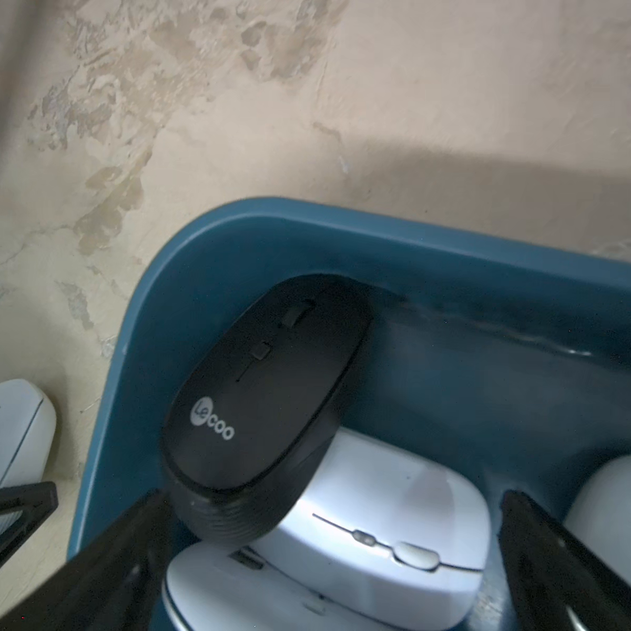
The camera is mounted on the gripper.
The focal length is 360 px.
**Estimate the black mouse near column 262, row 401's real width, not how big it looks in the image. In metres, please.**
0.055

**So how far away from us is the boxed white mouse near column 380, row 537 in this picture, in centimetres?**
12.5

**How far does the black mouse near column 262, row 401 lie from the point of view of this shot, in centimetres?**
11.9

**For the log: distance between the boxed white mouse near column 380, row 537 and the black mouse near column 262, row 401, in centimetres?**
6.2

